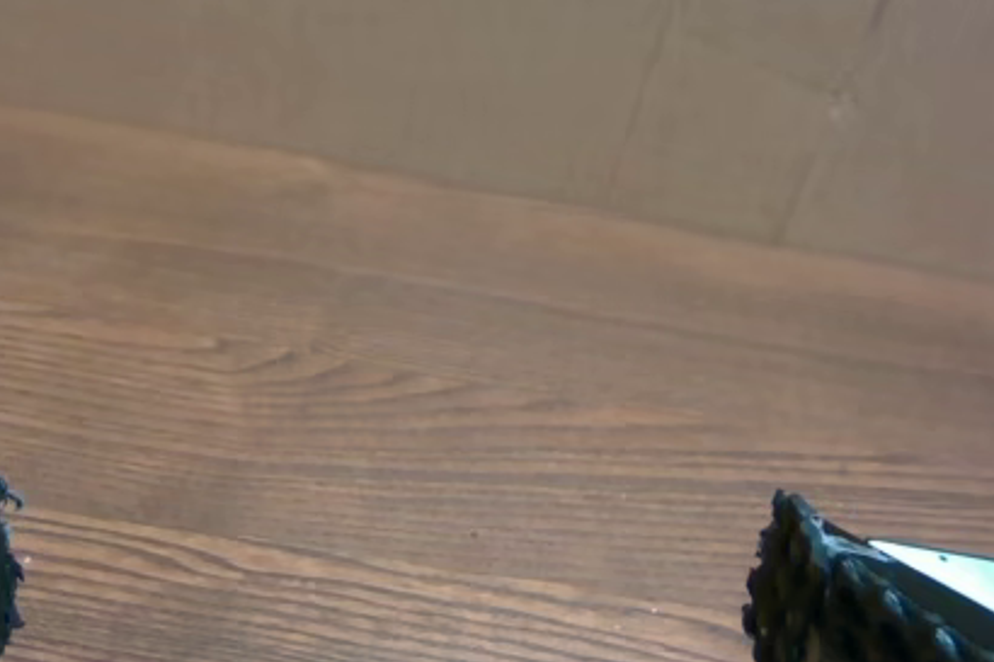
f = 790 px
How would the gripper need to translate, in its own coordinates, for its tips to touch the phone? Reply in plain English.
10.2 in to the right, 7.8 in down and 6.9 in forward, gripper frame.
